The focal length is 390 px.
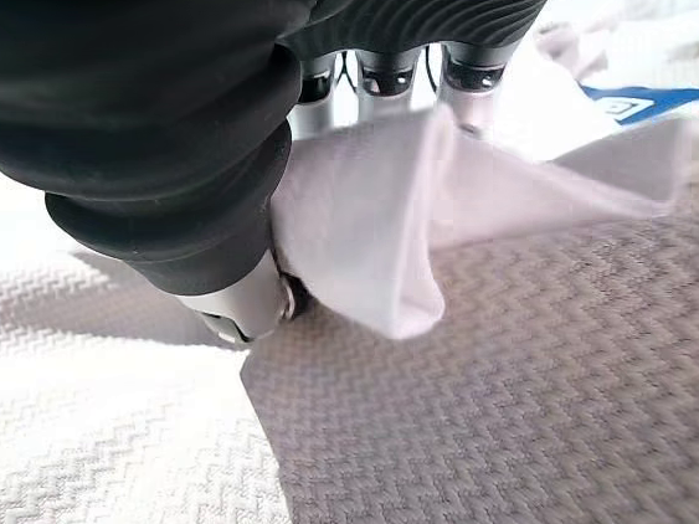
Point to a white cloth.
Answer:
(371, 222)

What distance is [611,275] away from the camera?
2.92 inches

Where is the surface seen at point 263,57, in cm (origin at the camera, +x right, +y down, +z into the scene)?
(-1.3, -3.0, 5.8)

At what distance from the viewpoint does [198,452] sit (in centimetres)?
7.6

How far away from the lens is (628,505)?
0.07 m

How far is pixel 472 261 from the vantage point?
0.08 meters

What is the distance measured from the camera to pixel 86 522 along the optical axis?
0.07 meters

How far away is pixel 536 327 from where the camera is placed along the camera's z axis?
0.243 feet

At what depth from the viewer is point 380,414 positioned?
0.08m

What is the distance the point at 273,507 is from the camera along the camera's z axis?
70 millimetres

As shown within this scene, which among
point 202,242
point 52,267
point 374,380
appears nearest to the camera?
point 202,242

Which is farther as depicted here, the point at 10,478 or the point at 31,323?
the point at 31,323

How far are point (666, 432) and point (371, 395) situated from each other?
5.0cm

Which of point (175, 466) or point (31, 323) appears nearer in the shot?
point (175, 466)

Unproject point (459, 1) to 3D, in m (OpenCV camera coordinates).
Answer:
(0.022, -0.051, 0.082)

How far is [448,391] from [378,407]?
0.01 m

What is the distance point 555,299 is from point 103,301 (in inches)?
4.26

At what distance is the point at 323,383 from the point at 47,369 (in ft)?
0.23
